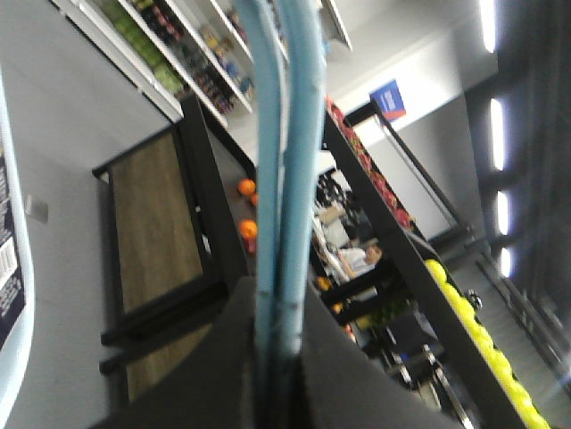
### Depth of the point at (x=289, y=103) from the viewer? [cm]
7.3 cm

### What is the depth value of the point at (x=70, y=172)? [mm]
2016 mm

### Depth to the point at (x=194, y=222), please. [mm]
1692 mm

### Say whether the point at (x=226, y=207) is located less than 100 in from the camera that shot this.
yes

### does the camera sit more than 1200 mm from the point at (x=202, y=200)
yes

